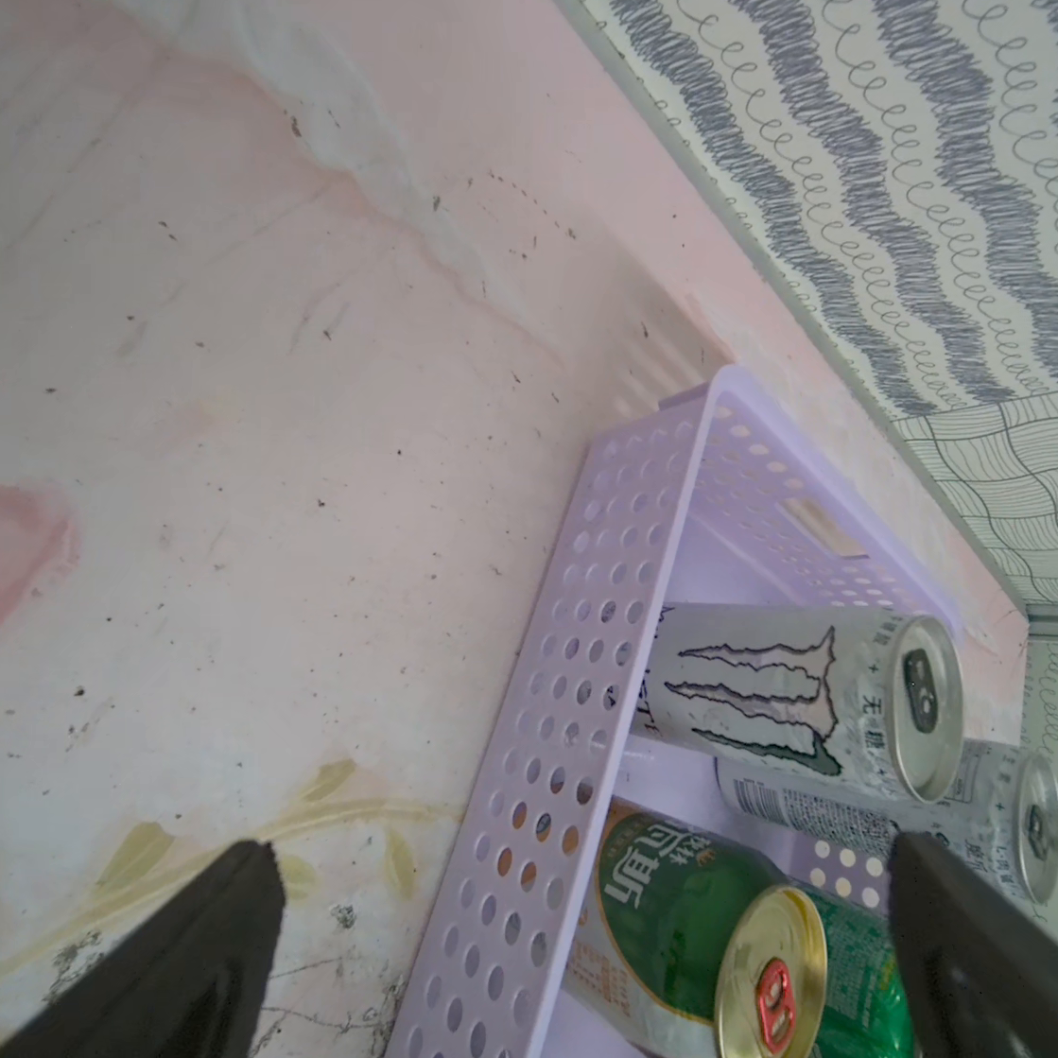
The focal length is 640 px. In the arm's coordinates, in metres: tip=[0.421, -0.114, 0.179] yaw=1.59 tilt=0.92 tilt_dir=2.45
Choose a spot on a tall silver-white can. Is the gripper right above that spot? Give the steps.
Tall silver-white can: pixel (805, 691)
Spot straight below the gripper: (274, 745)
Offset right in the image ≈ 0.124 m
Offset up in the image ≈ 0.017 m
Image right, in the arm's axes = (cos(yaw), sin(yaw)) = (cos(1.59), sin(1.59)) = (-0.019, 1.000)
Image up, in the arm's axes = (-sin(yaw), cos(yaw)) = (-1.000, -0.019)
Move = offset right · image right + offset up · image up = 0.124 · (-0.019, 1.000) + 0.017 · (-1.000, -0.019) = (-0.019, 0.124) m
Goal = tip + move = (0.421, -0.114) + (-0.019, 0.124) = (0.402, 0.010) m
Length of the move = √((-0.019)² + 0.124²) = 0.125 m
Lined up (within 0.02 m)? 0.125 ≥ 0.02, so no
